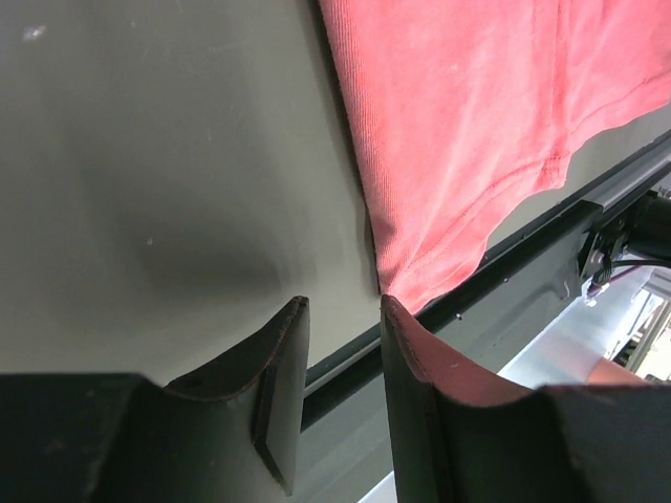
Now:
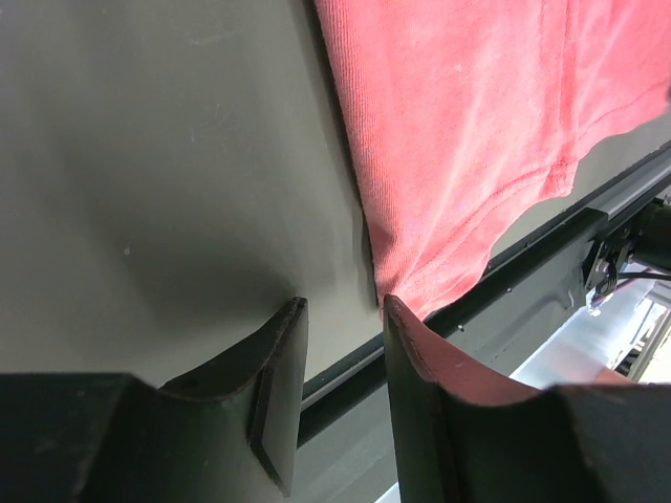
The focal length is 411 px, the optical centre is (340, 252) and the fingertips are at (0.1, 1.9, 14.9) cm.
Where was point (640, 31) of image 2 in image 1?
[631, 28]
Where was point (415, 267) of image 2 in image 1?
[415, 257]
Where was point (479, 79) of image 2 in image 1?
[475, 78]
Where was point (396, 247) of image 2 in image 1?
[397, 238]
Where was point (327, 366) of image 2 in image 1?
[330, 352]
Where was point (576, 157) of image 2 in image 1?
[569, 151]
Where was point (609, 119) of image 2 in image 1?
[603, 113]
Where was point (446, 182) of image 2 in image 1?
[443, 176]
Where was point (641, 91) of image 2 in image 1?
[634, 85]
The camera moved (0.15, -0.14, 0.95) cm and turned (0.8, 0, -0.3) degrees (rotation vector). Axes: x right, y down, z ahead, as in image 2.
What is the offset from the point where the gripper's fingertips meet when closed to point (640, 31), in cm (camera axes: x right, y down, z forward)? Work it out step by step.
Same point in image 1: (631, 28)
Lens distortion: small
Without the rotation = (631, 28) rotated by (-0.8, 0, 0.3) degrees = (630, 37)
Parallax in x = 630 − 640 = -10 px
Pixels from centre = 630 − 340 = 290 px
Depth = (focal length × move right − pixels from centre × move ahead) / parallax = (411 × 0.15 − 290 × 0.95) / (-10) = (61.65 − 275.5) / (-10) = -213.85 / (-10) = 21.4 cm
Right of the camera ≈ 15.8 cm
Down from the camera ≈ -11.6 cm
From the fingertips = (right, down, depth) − fingertips = (15.8, -11.6, 21.4) − (0.1, 1.9, 14.9) = (15.7, -13.5, 6.5) cm
Between the fingers? no
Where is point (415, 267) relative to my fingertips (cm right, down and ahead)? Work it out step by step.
Same point in image 1: (415, 257)
Lens distortion: small
Without the rotation = (415, 257) rotated by (-0.8, 0, 0.3) degrees = (415, 263)
Parallax in y = 263 − 267 = -4 px, too small to triangulate
Estimated depth ≈ 16.9 cm
Right of the camera = (x − centre x) × depth / focal length = (415 − 340) × 16.9 / 411 = 3.1 cm
Down from the camera = (y − centre y) × depth / focal length = (267 − 252) × 16.9 / 411 = 0.6 cm
From the fingertips = (right, down, depth) − fingertips = (3.1, 0.6, 16.9) − (0.1, 1.9, 14.9) = (3.0, -1.3, 2.0) cm
Between the fingers? no
